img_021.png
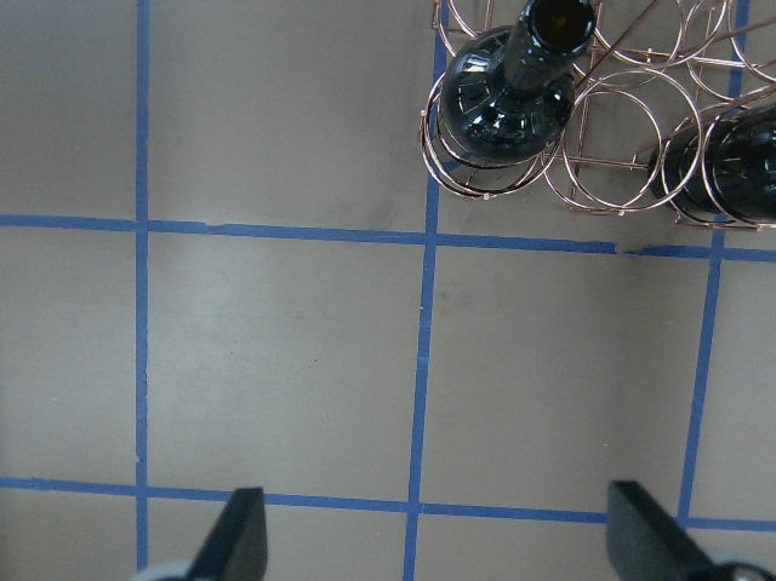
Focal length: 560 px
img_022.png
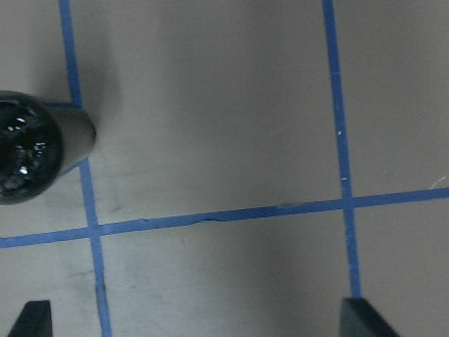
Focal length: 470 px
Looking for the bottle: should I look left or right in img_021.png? Right.
